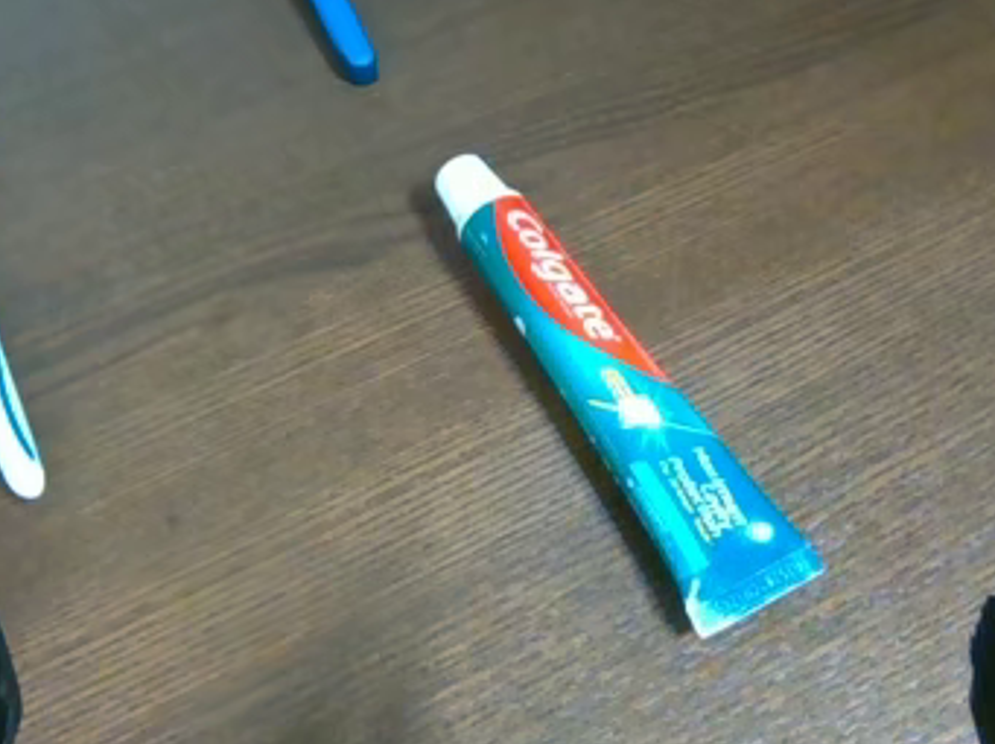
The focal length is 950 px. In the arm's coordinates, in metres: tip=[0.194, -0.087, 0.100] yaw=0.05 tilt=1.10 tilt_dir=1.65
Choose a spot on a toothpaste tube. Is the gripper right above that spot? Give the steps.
Toothpaste tube: at (736, 549)
Spot straight below the gripper: below the picture
Gap right in the picture ≈ 0.054 m
Gap up in the picture ≈ 0.057 m
Picture right, in the arm's axes = (cos(yaw), sin(yaw)) = (cos(0.05), sin(0.05)) = (0.999, 0.050)
Picture up, in the arm's axes = (-sin(yaw), cos(yaw)) = (-0.050, 0.999)
Move = gap right × picture right + gap up × picture up = 0.054 × (0.999, 0.050) + 0.057 × (-0.050, 0.999) = (0.051, 0.060) m
New position = tip + move = (0.194, -0.087) + (0.051, 0.060) = (0.245, -0.027) m
Distance to move = √(0.051² + 0.060²) = 0.079 m
Lined up (within 0.02 m)? 0.079 ≥ 0.02, so no
